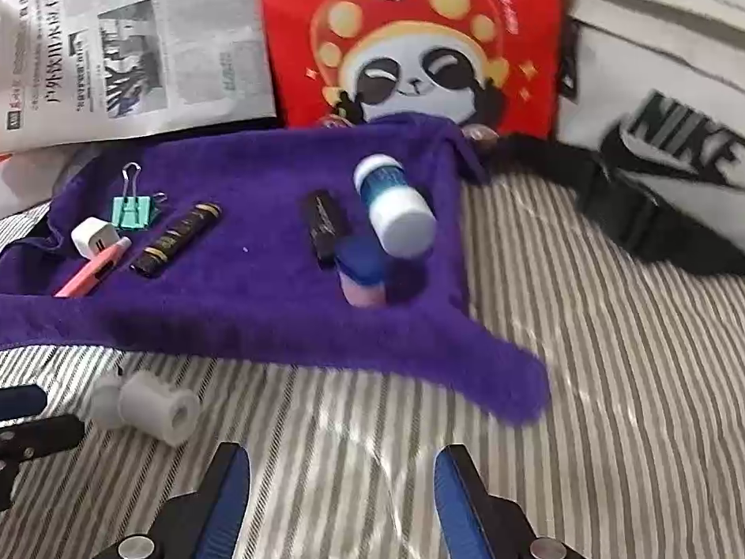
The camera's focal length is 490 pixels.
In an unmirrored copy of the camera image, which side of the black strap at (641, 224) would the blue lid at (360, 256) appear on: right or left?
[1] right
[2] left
[2]
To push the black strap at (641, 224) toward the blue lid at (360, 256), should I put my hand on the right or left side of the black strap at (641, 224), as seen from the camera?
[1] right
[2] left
[1]
